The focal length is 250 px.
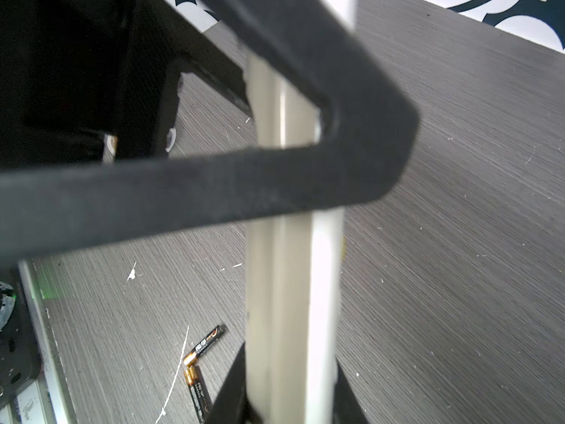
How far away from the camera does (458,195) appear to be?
280mm

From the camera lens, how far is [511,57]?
0.35 meters

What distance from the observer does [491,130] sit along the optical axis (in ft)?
1.01

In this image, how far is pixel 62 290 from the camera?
0.31 metres

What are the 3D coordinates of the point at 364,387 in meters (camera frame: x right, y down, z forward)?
(0.072, 0.144, 0.221)

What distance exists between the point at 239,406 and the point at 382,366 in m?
0.21

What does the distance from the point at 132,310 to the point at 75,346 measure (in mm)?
68

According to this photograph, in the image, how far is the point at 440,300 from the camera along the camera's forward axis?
240 millimetres

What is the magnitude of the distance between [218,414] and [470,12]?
61.1 centimetres

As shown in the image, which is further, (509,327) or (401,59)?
(401,59)

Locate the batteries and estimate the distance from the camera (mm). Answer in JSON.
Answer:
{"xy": [195, 391], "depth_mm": 236}

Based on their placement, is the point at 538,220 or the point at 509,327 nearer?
the point at 509,327

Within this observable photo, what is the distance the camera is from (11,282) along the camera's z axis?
31.2 centimetres

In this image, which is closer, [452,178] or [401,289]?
[401,289]

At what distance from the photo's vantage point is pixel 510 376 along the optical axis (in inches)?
8.25

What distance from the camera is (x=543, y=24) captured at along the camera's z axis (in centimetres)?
36.6

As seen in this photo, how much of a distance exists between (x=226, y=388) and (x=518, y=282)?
29.2 cm

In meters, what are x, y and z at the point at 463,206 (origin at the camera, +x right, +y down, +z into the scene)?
(0.198, -0.005, 0.274)

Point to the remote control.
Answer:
[291,286]
